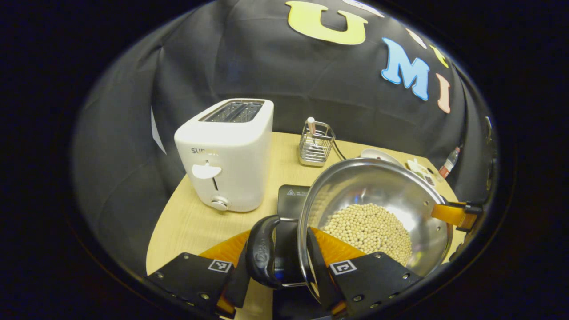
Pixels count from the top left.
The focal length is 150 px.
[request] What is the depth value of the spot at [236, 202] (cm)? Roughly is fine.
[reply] Approximately 22cm.
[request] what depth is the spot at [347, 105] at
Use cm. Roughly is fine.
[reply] 49cm, roughly.
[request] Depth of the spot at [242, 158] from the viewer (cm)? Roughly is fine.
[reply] Its depth is about 17cm.
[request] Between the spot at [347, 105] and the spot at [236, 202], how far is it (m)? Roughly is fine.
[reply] Just about 0.55m.
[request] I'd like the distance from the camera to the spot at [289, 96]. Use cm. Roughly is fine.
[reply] The depth is 47cm.
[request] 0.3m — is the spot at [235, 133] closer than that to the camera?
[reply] Yes.
